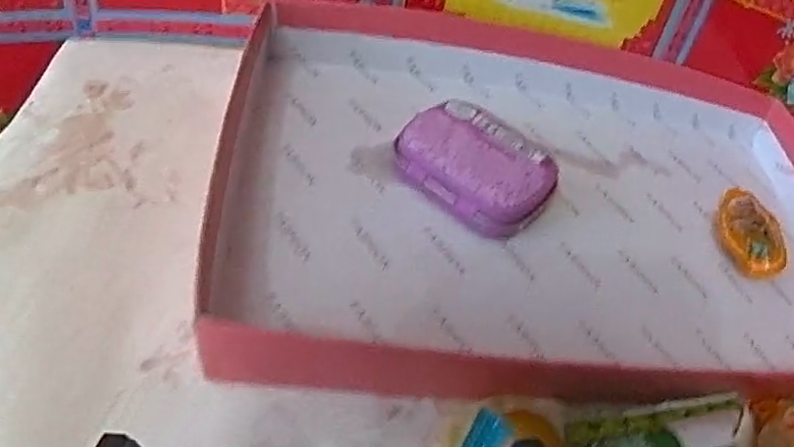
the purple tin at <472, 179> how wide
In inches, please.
2.3 inches

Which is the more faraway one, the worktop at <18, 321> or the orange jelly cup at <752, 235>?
the orange jelly cup

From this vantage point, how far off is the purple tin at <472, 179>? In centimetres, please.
21.2 centimetres

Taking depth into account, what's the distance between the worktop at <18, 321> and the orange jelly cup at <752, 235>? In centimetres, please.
27.9 centimetres

